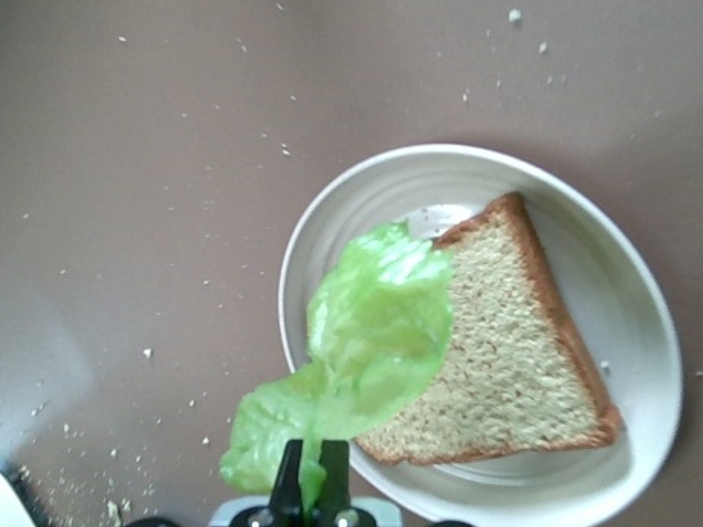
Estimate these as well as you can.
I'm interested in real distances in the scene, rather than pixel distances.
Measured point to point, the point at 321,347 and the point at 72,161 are 341 mm apart.
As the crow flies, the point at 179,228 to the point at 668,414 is 299 mm.
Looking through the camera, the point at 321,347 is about 171 mm away.
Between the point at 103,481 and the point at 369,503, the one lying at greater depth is the point at 103,481.
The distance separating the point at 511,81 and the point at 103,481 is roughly 514 mm.
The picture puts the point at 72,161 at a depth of 433 mm.
